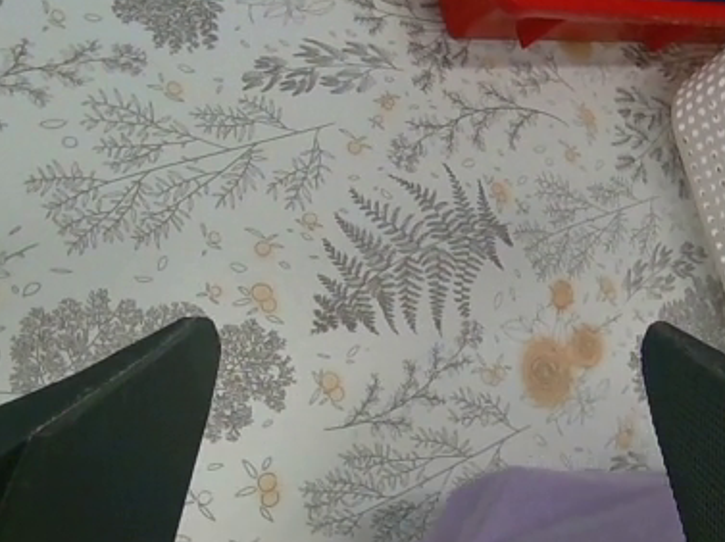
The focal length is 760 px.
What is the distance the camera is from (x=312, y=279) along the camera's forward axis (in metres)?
0.418

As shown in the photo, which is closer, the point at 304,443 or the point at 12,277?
the point at 12,277

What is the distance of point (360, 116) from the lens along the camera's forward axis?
1.499 ft

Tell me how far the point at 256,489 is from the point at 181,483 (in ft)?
0.825

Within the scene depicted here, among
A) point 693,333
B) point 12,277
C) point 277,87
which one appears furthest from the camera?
point 693,333

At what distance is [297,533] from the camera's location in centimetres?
38.2

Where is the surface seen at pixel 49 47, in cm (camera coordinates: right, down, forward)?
(-15.3, -11.0, 37.9)

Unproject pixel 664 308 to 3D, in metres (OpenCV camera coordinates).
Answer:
(0.226, 0.028, 0.546)

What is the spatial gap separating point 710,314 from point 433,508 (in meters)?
0.292

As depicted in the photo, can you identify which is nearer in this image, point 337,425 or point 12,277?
point 12,277

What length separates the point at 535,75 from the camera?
53.6cm

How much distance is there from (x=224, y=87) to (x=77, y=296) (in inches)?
5.43

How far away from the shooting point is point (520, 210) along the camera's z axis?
500 mm

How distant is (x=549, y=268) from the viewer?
1.641 feet

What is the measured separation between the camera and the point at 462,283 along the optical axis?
1.522 ft

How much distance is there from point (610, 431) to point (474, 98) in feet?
0.791

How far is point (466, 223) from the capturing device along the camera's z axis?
0.476 m

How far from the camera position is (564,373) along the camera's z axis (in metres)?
0.486

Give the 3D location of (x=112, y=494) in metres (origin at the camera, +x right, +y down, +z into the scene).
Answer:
(-0.034, 0.031, 0.108)

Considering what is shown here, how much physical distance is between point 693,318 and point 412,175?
26.0cm

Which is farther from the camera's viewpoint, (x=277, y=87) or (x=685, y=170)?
(x=685, y=170)

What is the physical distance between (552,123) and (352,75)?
0.530ft

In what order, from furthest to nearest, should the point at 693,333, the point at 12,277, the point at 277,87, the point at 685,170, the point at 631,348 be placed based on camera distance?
the point at 685,170 > the point at 693,333 > the point at 631,348 > the point at 277,87 > the point at 12,277
